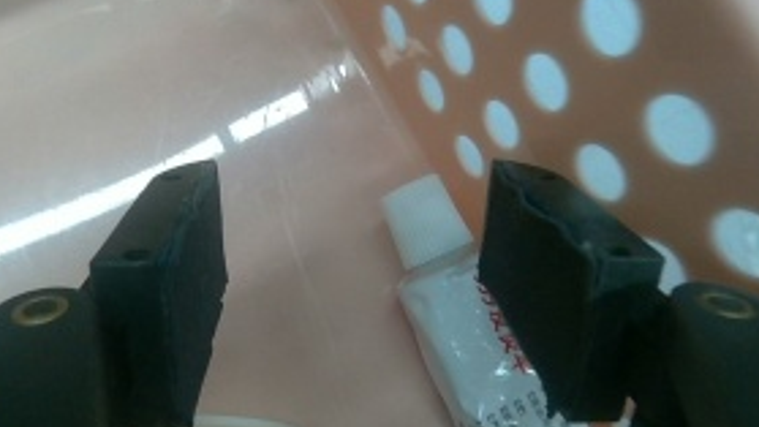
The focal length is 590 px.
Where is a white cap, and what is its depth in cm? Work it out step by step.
Position in the image: (425, 224)
Endpoints: (393, 233), (455, 206)
Apparent size = sqrt((455 - 393)^2 + (233 - 206)^2) = 68 px
True size: about 1.5 cm
Depth = focal length * true size / apparent size = 590 * 1.5 / 68 = 13.0 cm
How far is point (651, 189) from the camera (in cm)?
7.6
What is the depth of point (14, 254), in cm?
12.5
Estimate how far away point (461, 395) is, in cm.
11.5
